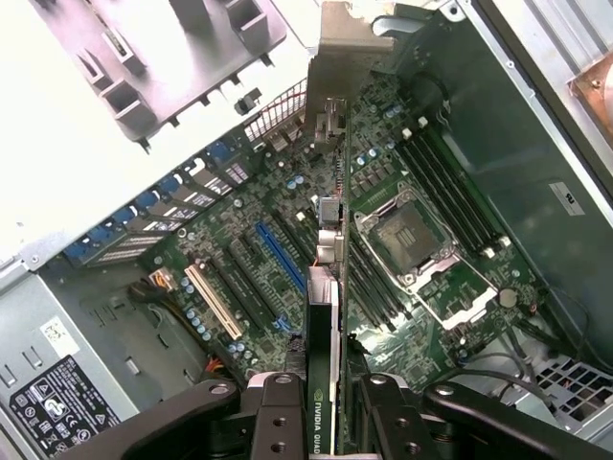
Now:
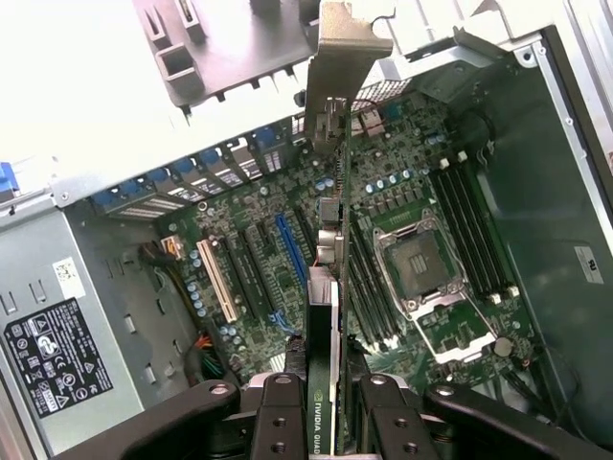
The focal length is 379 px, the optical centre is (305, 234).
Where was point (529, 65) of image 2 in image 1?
[458, 18]
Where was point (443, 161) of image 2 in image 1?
[405, 131]
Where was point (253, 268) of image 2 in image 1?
[245, 281]
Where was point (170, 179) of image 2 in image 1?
[138, 216]
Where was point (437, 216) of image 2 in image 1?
[413, 186]
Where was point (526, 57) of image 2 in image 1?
[453, 12]
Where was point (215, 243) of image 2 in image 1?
[202, 266]
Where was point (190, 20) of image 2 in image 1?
[124, 54]
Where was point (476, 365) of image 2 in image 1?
[486, 322]
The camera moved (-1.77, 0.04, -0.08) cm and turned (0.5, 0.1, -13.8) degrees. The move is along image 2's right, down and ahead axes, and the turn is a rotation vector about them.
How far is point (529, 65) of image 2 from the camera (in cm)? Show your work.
Same point in image 1: (458, 18)
Lens distortion: small
Without the rotation = (458, 18) rotated by (-0.5, -0.1, 13.8) degrees = (503, 65)
Parallax in x = 503 − 529 = -26 px
Pixels from centre = 503 − 305 = 198 px
Depth = (focal length × move right − pixels from centre × move ahead) / parallax = (379 × (-1.77) − 198 × (-0.08)) / (-26) = (-670.83 − (-15.84)) / (-26) = -654.99 / (-26) = 25.2 cm
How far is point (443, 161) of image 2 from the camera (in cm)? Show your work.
Same point in image 1: (405, 131)
Lens distortion: small
Without the rotation = (405, 131) rotated by (-0.5, -0.1, 13.8) degrees = (425, 161)
Parallax in x = 425 − 443 = -18 px
Pixels from centre = 425 − 305 = 120 px
Depth = (focal length × move right − pixels from centre × move ahead) / parallax = (379 × (-1.77) − 120 × (-0.08)) / (-18) = (-670.83 − (-9.6)) / (-18) = -661.23 / (-18) = 36.7 cm
